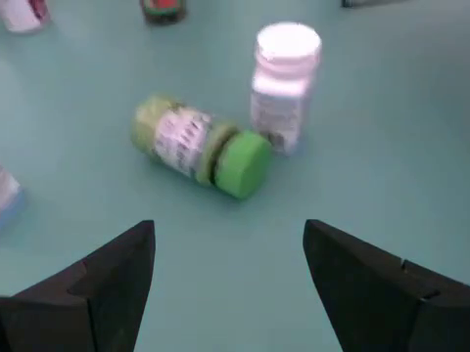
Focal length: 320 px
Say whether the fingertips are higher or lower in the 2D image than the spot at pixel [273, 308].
Higher.
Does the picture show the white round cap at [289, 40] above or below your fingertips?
Above.
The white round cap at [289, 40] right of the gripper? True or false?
True.
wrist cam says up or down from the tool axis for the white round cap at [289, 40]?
Up.
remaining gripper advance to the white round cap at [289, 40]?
Approximately 123 millimetres.
